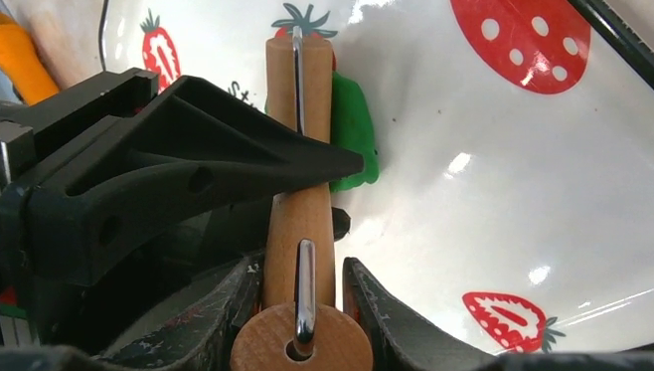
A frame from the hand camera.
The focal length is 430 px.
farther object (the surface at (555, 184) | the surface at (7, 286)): The surface at (555, 184).
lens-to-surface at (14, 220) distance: 8 cm.
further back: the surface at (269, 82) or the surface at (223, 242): The surface at (269, 82).
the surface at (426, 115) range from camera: 20 cm.
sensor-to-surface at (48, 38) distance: 44 cm.
